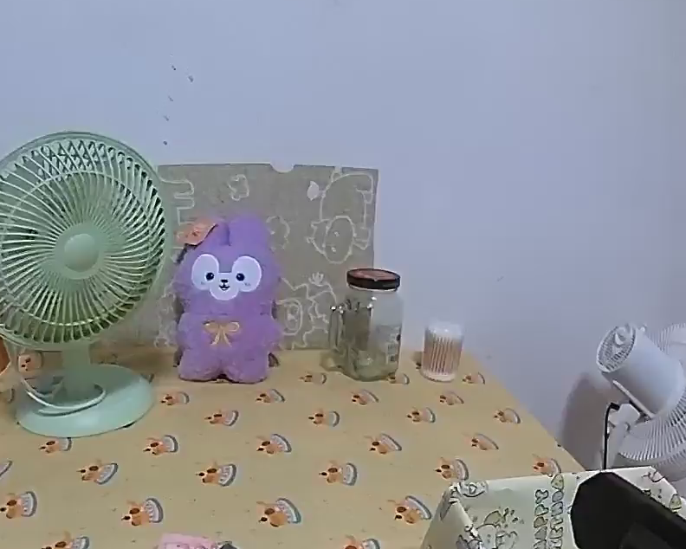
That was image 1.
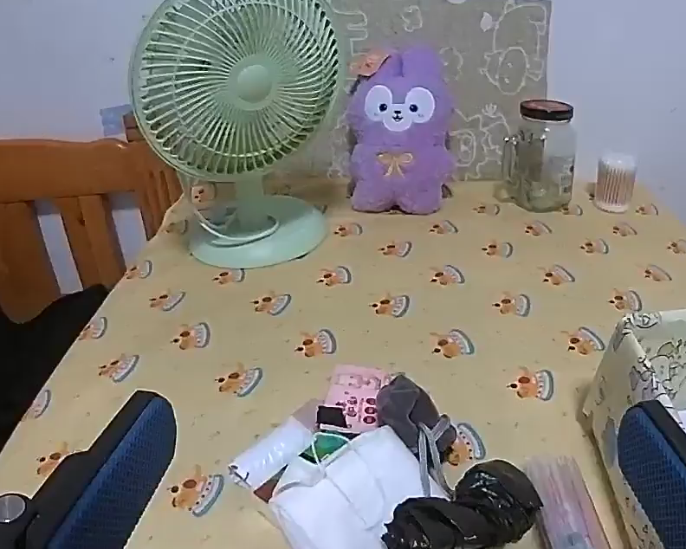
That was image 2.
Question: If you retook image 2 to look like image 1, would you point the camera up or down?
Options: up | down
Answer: up

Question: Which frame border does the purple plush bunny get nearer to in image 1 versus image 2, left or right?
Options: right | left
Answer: left

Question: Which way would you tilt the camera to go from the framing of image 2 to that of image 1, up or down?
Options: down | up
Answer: up

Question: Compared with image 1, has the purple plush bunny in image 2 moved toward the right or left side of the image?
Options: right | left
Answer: right

